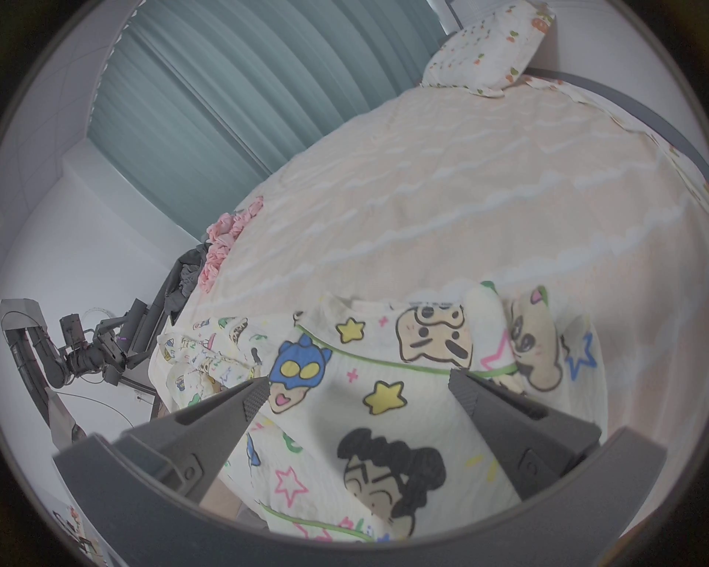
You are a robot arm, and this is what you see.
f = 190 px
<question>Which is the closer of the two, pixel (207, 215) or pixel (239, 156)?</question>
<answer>pixel (239, 156)</answer>
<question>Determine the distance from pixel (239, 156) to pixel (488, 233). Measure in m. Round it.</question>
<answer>1.89</answer>
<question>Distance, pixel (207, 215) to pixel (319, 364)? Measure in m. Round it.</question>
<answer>2.47</answer>
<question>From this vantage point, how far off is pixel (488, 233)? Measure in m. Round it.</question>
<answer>0.13</answer>
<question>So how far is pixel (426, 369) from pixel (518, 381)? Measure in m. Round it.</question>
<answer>0.05</answer>
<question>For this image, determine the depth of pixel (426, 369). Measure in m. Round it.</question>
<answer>0.10</answer>
